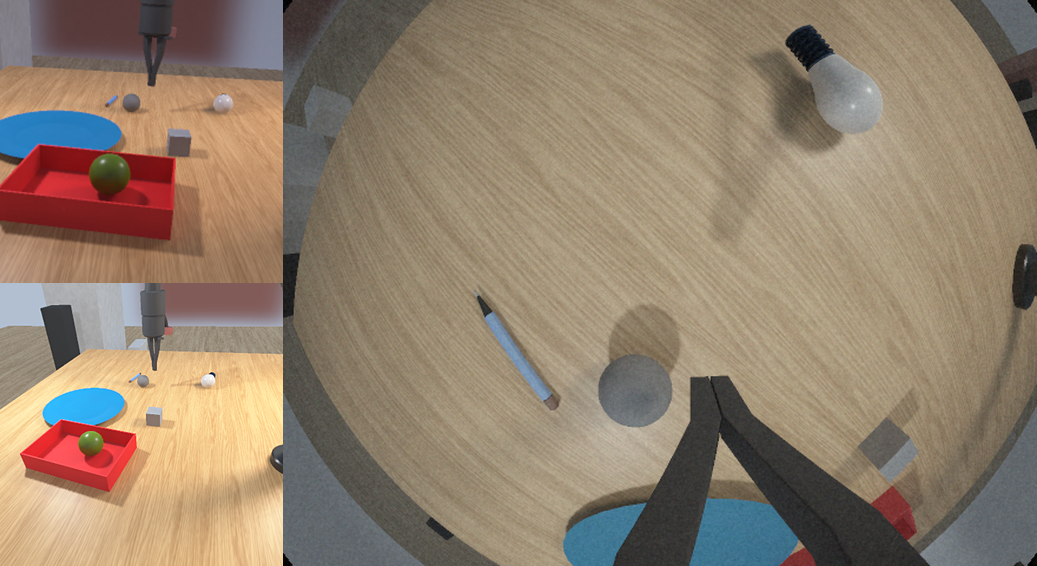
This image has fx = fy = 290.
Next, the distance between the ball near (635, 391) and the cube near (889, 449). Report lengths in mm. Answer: 223 millimetres.
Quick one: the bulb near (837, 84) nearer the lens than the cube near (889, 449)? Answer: Yes.
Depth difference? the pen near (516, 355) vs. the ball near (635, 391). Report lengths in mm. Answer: 33 millimetres.
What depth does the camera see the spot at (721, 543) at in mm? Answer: 202 millimetres.
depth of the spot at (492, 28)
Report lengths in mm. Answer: 142 millimetres.
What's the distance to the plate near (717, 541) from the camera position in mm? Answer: 201 millimetres.
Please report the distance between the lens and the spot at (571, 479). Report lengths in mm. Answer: 193 millimetres.
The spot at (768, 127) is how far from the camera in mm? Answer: 156 millimetres.
